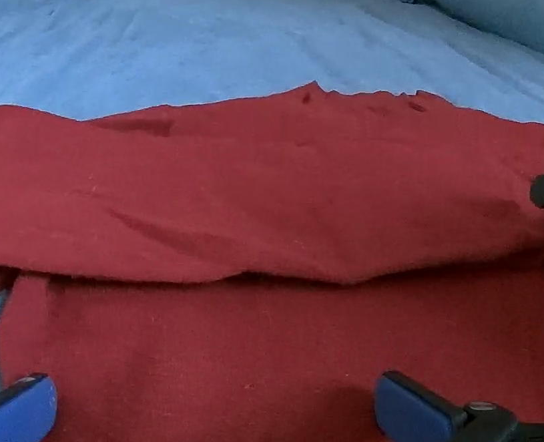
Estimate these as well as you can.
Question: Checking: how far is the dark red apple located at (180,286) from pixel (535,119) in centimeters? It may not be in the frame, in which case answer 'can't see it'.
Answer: can't see it

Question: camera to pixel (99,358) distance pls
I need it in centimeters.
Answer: The camera is 14.8 cm from pixel (99,358).

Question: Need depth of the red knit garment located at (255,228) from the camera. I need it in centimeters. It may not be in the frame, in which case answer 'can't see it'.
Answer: About 20.6 cm.

